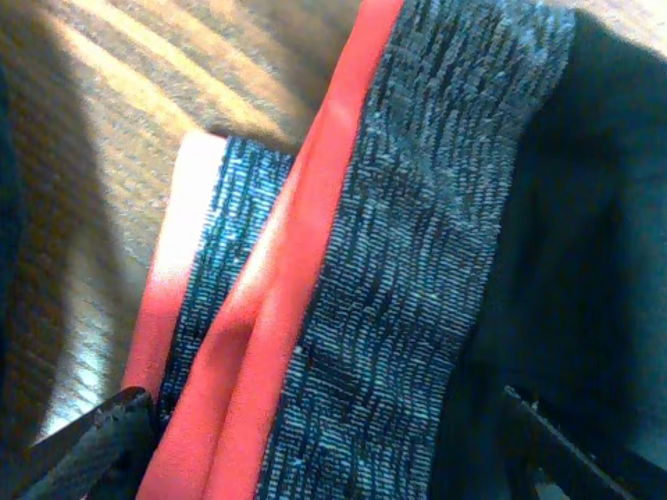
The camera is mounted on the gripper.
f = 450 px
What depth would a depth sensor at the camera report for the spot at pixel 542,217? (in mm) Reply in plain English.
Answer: Estimated at 118 mm.
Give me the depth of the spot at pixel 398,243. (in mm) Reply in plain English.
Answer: Its depth is about 101 mm.
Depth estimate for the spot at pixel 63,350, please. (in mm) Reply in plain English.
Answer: Approximately 102 mm.
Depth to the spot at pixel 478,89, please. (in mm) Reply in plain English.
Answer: The depth is 111 mm.
